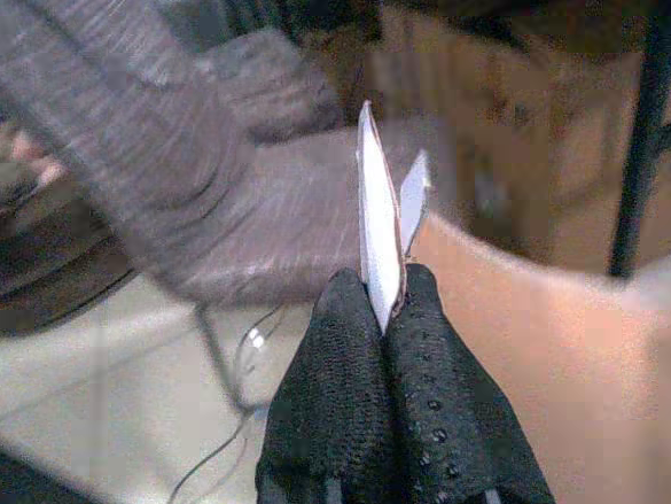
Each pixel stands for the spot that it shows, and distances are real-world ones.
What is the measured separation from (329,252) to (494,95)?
17.23 inches

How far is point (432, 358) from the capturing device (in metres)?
0.066

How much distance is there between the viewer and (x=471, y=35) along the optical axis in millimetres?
832

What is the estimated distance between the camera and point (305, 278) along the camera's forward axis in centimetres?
63.4

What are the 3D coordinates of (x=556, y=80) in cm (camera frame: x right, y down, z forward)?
(31.0, -24.0, 65.6)

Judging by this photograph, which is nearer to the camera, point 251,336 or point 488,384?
point 488,384

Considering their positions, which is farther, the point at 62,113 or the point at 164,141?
the point at 164,141

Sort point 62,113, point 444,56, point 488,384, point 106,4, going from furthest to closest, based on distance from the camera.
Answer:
1. point 444,56
2. point 106,4
3. point 62,113
4. point 488,384

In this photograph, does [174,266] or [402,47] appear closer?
[174,266]

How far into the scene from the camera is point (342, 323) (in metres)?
0.069

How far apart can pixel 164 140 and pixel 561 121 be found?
1.962 feet

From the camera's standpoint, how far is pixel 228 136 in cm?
86.1

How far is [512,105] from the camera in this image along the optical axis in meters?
0.783

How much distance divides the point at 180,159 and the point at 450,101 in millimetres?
560

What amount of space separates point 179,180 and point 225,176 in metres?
0.115

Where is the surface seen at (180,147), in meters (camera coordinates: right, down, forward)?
(-0.249, -0.167, 0.748)

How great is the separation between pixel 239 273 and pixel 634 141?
1.729ft

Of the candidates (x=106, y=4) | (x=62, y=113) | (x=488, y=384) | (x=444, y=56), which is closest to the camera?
(x=488, y=384)

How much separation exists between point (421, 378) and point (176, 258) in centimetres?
66.5

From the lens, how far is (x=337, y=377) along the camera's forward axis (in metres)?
0.063

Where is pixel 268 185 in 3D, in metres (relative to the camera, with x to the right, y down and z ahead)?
(-0.116, -0.116, 0.816)

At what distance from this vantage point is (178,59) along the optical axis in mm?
800

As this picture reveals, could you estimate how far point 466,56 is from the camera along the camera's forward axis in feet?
2.827
